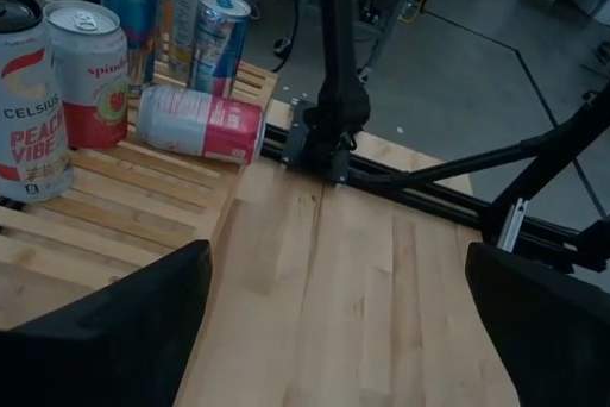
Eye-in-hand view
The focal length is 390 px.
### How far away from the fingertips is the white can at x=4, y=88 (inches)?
10 inches

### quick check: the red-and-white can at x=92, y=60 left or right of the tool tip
left

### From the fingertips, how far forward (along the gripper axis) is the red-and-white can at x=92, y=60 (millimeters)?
235 millimeters

